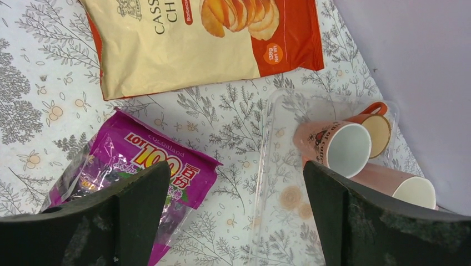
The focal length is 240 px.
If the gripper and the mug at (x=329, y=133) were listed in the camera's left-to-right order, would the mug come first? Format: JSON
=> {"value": "no"}
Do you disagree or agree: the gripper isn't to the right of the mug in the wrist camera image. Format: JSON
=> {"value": "agree"}
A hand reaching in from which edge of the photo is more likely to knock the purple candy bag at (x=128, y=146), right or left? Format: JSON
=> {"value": "left"}
